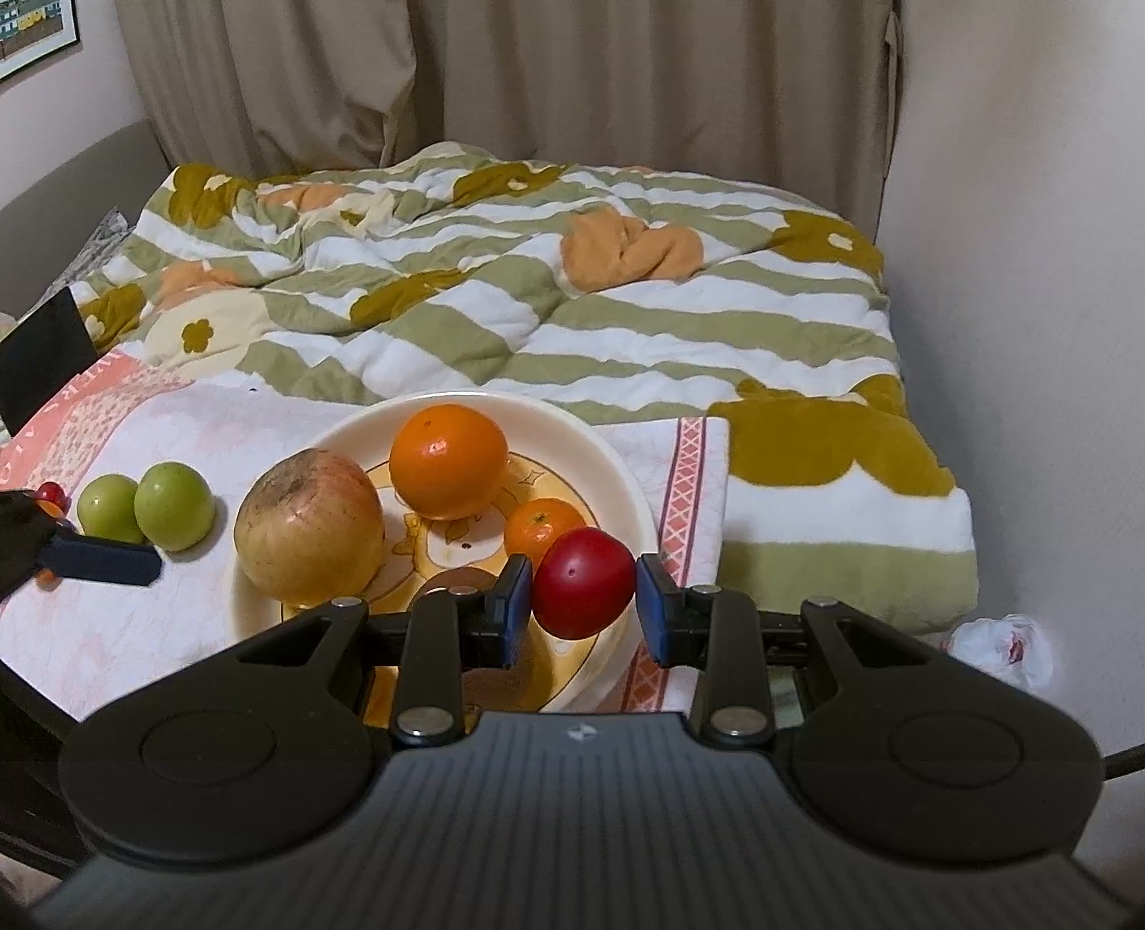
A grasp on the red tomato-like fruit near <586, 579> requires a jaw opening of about 0.026 m.
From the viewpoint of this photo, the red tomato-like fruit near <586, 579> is 0.136 m away.
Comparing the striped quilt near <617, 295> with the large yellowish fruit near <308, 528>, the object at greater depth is the striped quilt.
